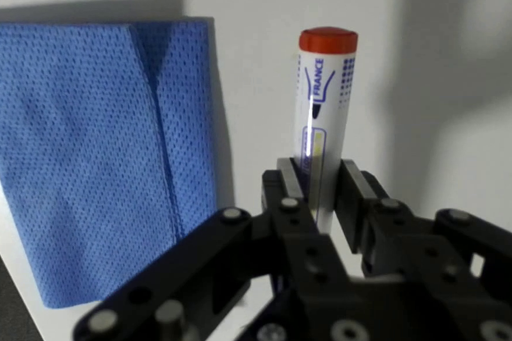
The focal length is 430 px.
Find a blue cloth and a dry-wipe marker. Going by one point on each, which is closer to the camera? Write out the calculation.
Blue cloth: pixel (89, 92), depth ≈ 21.3 cm
Dry-wipe marker: pixel (327, 43), depth ≈ 13.4 cm
Depths: 13.4 < 21.3
Answer: dry-wipe marker
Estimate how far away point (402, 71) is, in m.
0.192
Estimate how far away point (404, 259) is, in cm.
10.1
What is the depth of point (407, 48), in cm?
18.7
